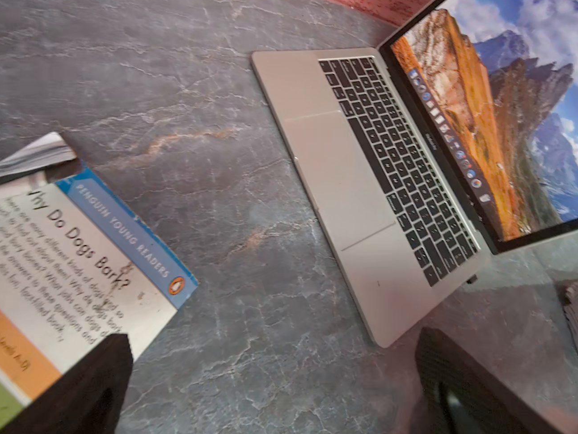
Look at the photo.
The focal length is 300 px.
Query: How far back from the lens is the wireless mouse receiver at pixel (469,273)? No need to be exact. Reply in plain English.
Result: Roughly 0.34 m from the viewpoint.
Query: do i go right to grab the wireless mouse receiver at pixel (469,273)?
Result: Yes
